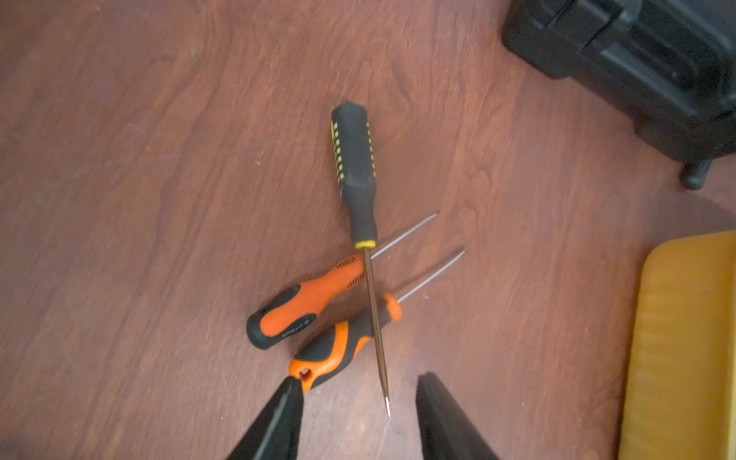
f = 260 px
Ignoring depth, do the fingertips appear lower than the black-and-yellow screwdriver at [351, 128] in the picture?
yes
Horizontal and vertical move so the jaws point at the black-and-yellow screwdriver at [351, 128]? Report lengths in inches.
left: 0.3, up: 2.8
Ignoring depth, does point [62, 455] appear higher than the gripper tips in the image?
no
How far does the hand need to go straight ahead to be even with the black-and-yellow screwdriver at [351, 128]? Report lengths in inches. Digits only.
4.7
